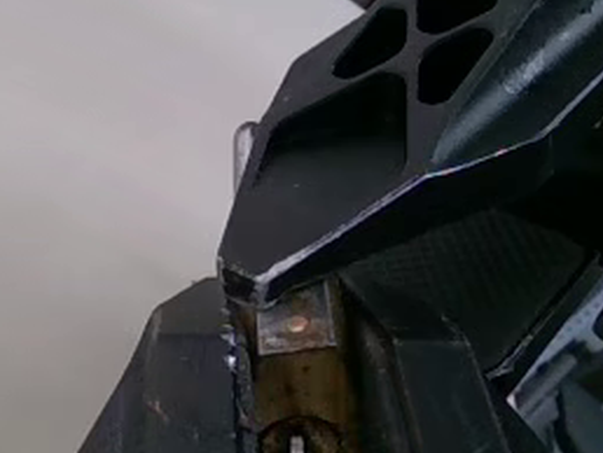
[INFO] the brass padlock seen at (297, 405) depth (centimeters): 8.3
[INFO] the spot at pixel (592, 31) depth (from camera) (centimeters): 10.2
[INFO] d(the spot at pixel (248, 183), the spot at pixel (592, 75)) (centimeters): 3.7
